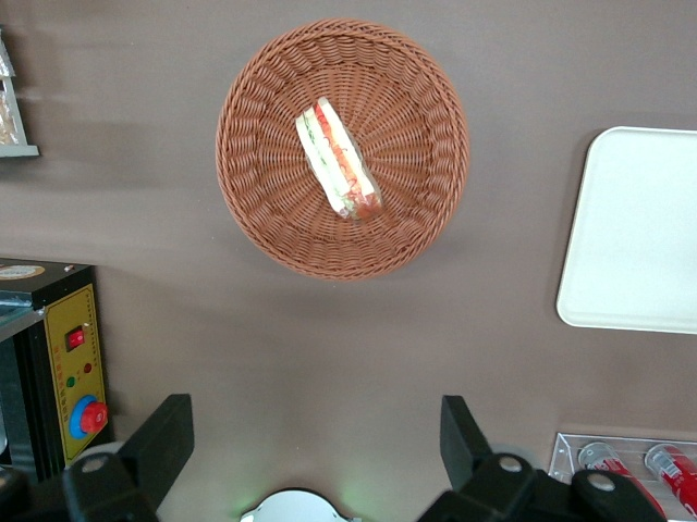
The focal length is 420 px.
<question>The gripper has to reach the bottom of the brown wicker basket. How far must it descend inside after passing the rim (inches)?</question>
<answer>Around 1.8 inches.</answer>
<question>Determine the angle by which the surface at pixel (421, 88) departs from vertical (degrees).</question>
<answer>Around 28°.</answer>
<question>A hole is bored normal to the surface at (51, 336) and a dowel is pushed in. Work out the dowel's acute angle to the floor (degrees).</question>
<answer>Around 0°.</answer>
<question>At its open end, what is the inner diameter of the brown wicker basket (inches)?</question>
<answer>Around 10.8 inches.</answer>
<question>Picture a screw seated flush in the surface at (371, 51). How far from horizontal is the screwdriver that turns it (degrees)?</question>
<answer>Around 24°.</answer>
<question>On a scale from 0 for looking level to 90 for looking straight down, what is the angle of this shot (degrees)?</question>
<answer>Around 74°.</answer>
